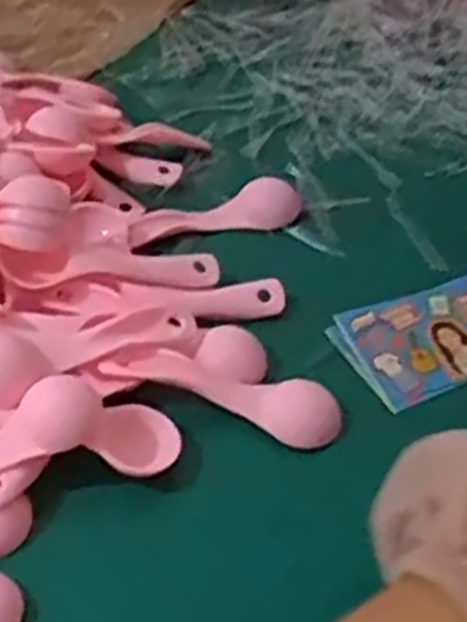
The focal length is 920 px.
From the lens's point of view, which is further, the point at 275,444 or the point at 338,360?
the point at 338,360

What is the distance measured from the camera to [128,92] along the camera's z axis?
2.009 ft

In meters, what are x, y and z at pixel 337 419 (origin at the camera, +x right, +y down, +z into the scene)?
(0.047, 0.050, 0.423)

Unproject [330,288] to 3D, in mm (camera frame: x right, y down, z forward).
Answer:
(51, -12, 495)

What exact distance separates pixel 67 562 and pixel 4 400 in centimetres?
7.8

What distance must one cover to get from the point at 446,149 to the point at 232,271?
172 mm

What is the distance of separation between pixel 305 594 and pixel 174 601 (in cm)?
5.9

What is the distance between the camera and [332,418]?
0.423 meters

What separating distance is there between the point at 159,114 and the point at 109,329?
23.1 centimetres

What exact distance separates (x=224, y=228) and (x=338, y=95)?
15.7 centimetres

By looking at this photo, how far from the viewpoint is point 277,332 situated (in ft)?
1.565

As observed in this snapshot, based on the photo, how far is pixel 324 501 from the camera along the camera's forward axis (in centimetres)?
41.7

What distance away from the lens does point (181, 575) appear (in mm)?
410

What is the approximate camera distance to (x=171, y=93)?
61.5 cm

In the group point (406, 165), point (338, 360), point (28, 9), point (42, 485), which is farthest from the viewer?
point (28, 9)

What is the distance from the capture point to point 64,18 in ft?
2.125

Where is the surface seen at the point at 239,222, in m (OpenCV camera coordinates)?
(0.003, -0.049, 0.519)

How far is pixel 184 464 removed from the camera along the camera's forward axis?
41.2 centimetres

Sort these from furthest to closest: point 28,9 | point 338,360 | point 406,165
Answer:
point 28,9, point 406,165, point 338,360

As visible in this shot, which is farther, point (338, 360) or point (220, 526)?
point (338, 360)

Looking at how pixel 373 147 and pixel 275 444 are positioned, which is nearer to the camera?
pixel 275 444

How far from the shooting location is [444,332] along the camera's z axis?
1.552 ft

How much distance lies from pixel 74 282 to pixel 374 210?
0.612ft
